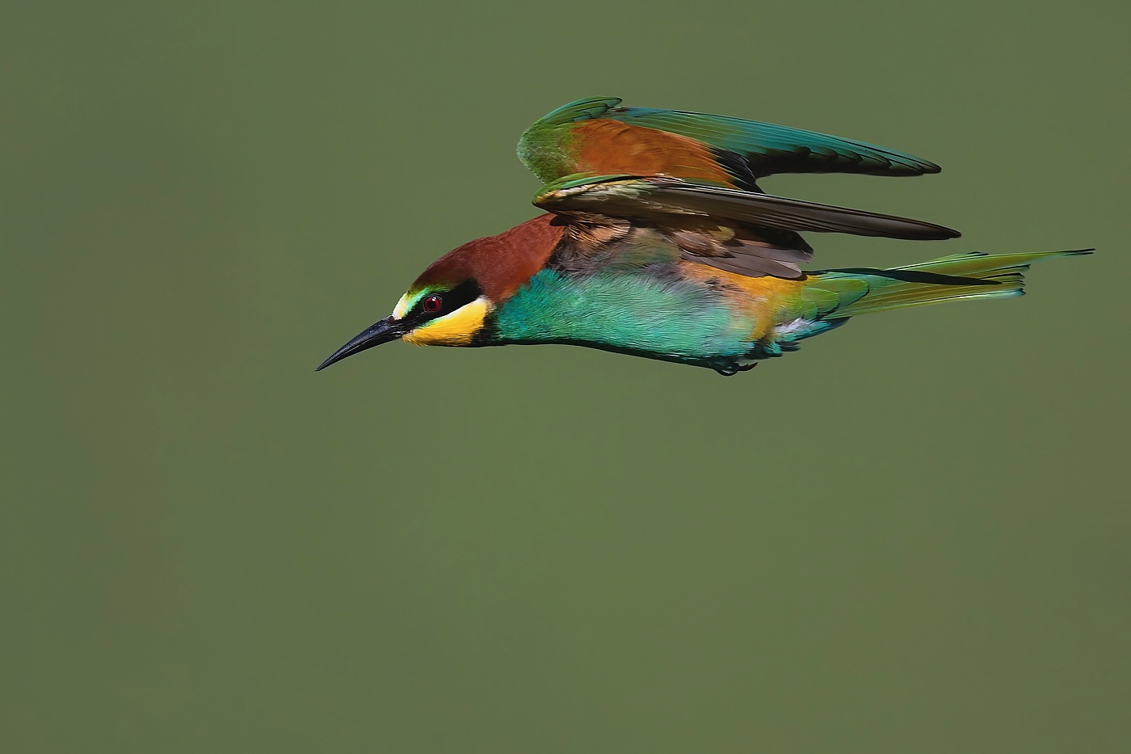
Prompt: How long does the bird at [679, 245] measure from end to end?
Response: Approximately 27 centimeters.

